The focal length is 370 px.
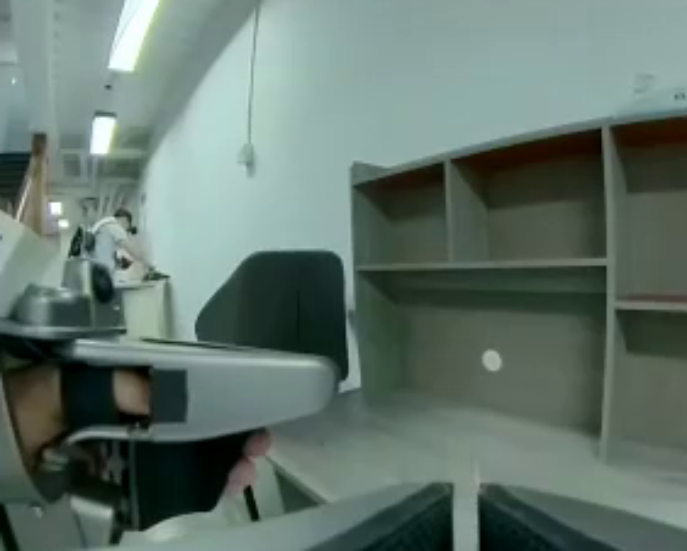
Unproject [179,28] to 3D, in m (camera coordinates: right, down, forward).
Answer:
(-1.325, -1.802, 2.545)

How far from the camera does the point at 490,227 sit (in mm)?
750

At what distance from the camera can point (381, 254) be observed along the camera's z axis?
99.7cm

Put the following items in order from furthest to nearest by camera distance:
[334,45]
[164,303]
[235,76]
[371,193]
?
[164,303] > [235,76] > [334,45] > [371,193]

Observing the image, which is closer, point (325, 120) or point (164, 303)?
point (325, 120)

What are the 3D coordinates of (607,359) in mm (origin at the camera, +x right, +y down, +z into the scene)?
(393, 128, 443)

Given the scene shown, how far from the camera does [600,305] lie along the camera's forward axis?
21.28 inches

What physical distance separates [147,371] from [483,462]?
1.908 feet

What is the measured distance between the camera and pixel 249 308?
95.6 centimetres

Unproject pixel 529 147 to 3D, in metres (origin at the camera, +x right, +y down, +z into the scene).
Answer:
(0.316, -0.237, 0.575)

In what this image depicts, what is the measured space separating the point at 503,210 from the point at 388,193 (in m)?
0.359

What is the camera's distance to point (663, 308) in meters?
0.379

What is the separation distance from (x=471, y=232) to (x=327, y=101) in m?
0.880

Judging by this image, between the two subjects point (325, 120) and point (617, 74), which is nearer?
point (617, 74)

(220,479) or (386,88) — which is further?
(386,88)

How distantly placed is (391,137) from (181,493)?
3.426ft

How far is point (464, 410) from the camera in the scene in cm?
76.6

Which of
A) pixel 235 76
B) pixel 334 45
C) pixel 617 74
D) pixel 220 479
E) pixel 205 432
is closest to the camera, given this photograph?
pixel 205 432

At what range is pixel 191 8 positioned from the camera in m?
2.343

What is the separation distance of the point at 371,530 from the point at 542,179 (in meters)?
0.725

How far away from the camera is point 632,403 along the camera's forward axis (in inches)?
19.41

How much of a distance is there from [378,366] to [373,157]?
0.625 metres

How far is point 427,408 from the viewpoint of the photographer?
0.819 meters
